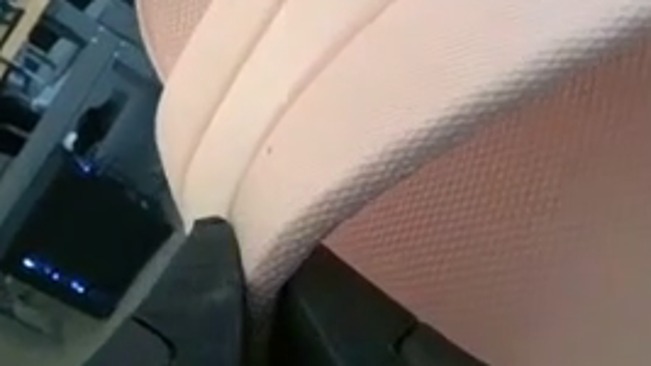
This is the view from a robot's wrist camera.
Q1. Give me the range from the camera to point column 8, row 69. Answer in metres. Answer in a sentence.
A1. From where the picture was taken, point column 8, row 69 is about 3.08 m away.

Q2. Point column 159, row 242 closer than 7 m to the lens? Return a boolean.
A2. True

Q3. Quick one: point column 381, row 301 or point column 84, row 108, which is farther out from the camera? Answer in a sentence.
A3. Looking at point column 84, row 108 and point column 381, row 301, the one further back is point column 84, row 108.

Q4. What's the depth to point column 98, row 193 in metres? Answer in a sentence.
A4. The camera's distance to point column 98, row 193 comes out to 2.88 m.

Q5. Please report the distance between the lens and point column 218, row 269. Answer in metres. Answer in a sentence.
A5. Looking through the camera, point column 218, row 269 is about 0.09 m away.

